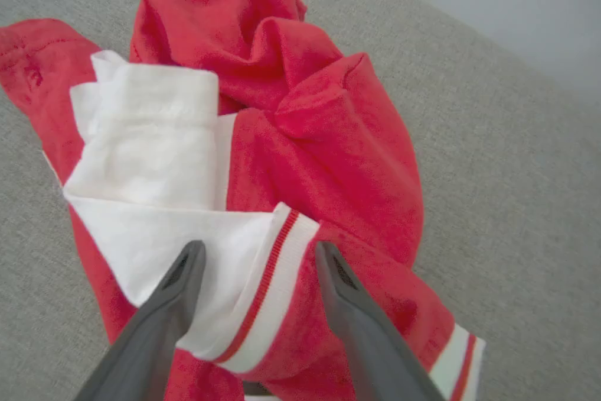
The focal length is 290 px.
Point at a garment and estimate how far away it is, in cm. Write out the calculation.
Location: (302, 160)
Endpoints: (92, 284), (410, 144)
Span in pixels = √((410 − 92)² + (284 − 144)²) = 347 px
Physical span ≈ 14.7 cm
Distance = focal length × physical span / span in pixels = 290 × 14.7 / 347 = 12.3 cm
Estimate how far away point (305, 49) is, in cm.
11.9
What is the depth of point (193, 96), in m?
0.107
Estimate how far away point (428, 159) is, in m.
0.164
